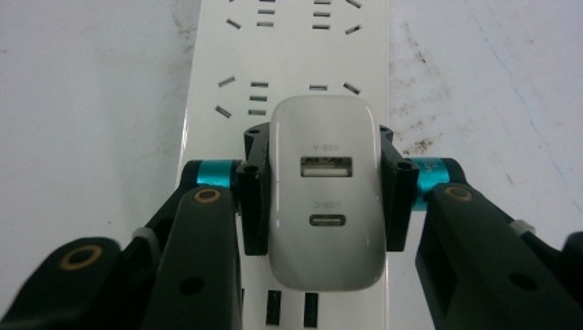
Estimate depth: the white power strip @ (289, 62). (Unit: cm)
Approximately 13.1 cm.
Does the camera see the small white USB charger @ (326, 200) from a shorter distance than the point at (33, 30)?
Yes.
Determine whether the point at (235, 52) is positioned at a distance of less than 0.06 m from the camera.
No.
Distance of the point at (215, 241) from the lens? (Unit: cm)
Approximately 6.1 cm.
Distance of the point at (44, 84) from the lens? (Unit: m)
Approximately 0.161 m.
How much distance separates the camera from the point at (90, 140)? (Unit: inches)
Approximately 6.1 in.
